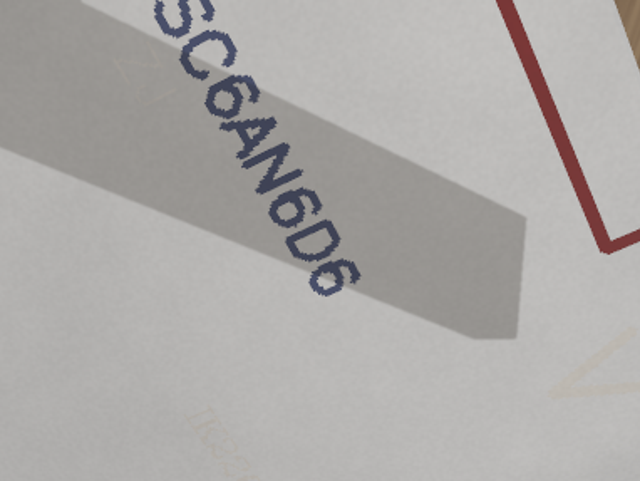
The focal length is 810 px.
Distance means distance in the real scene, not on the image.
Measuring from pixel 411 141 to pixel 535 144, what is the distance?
0.052 feet

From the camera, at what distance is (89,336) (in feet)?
0.382

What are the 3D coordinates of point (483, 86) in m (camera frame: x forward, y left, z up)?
(0.101, -0.020, 0.019)

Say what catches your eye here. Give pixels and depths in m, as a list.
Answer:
- box (290, 225): 0.109 m

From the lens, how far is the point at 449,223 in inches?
4.27

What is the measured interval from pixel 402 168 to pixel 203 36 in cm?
3.0

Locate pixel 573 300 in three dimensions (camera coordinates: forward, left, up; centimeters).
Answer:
(11.3, -3.5, -0.8)

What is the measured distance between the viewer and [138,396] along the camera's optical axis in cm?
12.1

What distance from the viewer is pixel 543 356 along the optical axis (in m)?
0.117

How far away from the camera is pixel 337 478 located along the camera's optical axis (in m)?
0.127

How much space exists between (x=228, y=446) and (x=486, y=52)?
0.069 meters

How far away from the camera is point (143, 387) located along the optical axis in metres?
0.120

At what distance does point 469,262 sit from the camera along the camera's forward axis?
11.1 centimetres

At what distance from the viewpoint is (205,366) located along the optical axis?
118 mm
